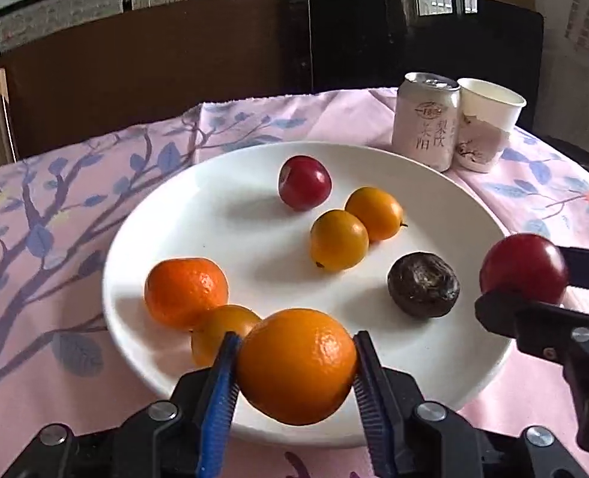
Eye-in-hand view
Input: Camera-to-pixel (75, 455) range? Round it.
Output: Roughly 0.06 metres from the viewpoint.
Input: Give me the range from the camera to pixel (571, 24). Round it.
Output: About 0.91 metres.
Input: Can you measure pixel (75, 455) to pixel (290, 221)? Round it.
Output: That's roughly 0.22 metres.
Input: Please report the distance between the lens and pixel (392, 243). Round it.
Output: Roughly 0.25 metres from the viewpoint.
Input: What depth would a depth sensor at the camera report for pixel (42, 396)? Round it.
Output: Roughly 0.16 metres.
